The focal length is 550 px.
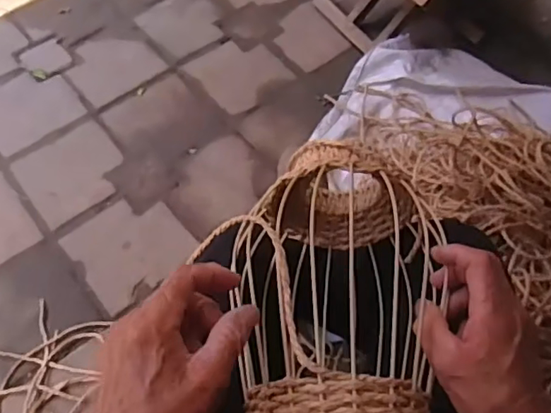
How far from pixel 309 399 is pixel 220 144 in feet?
2.713

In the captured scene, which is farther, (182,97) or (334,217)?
(182,97)

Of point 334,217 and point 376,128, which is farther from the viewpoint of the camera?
point 376,128

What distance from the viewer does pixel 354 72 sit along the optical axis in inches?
47.22

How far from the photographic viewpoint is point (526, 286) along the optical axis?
0.779 meters

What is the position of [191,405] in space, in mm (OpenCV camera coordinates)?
(-45, 106, 298)

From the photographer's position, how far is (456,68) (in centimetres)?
120.8

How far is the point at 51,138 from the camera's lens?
115.1 cm

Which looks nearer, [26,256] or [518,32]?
[26,256]

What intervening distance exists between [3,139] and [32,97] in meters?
0.117

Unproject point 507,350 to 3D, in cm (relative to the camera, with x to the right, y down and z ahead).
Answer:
(15.0, 9.3, 35.3)

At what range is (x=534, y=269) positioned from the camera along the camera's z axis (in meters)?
0.882

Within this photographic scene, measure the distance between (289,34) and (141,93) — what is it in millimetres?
376

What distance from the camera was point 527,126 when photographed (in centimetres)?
111.5

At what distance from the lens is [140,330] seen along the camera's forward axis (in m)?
0.310

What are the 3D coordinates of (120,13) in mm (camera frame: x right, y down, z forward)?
(-367, -460, 1331)

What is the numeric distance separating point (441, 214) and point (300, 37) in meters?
0.609

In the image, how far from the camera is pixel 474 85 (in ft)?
3.857

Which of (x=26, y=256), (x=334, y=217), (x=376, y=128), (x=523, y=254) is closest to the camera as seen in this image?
(x=334, y=217)

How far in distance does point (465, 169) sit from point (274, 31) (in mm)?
607

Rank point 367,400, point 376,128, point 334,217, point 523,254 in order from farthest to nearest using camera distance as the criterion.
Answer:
point 376,128 > point 523,254 > point 334,217 > point 367,400

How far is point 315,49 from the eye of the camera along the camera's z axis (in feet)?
4.193

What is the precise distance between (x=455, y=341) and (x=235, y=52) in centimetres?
102.7
